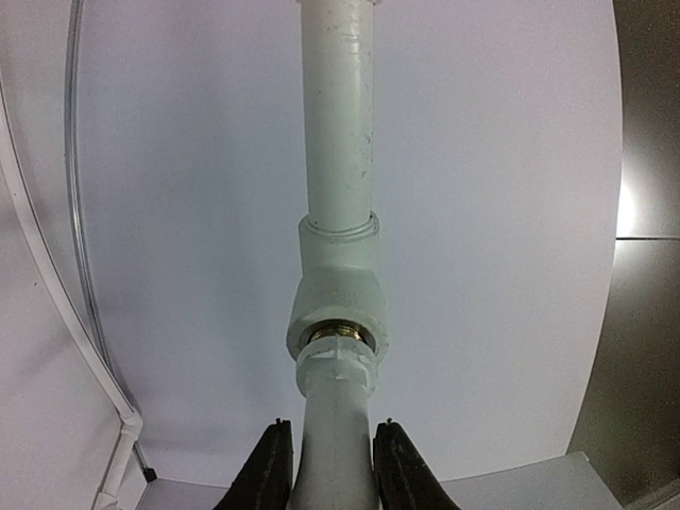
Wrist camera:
The z-distance from the camera to the surface at <261, 213> is 50.7cm.
Relative to the camera, the surface at <316, 30> sits at a depth of 10.8cm.
distance from the surface at <405, 427> to the surface at <585, 495> is roughly 44.2cm
